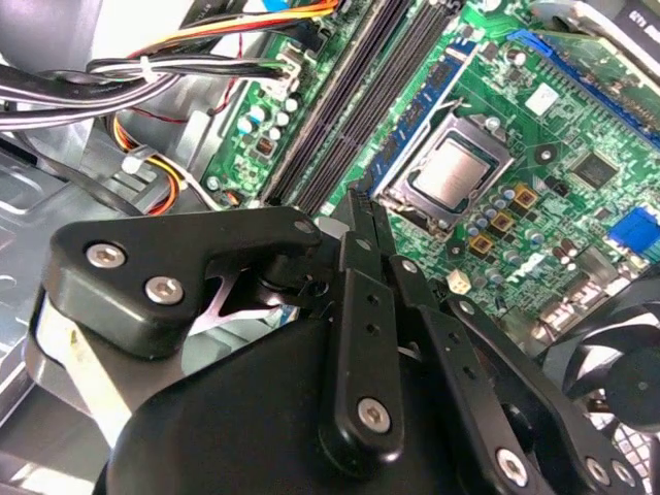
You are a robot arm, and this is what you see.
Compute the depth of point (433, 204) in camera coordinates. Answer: 23.8 centimetres
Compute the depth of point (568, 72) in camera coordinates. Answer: 19.7 centimetres
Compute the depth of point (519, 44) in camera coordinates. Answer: 19.8 centimetres
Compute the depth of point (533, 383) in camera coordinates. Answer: 10.1 centimetres
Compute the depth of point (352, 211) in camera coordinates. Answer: 15.1 centimetres
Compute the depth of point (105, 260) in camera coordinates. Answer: 7.4 centimetres
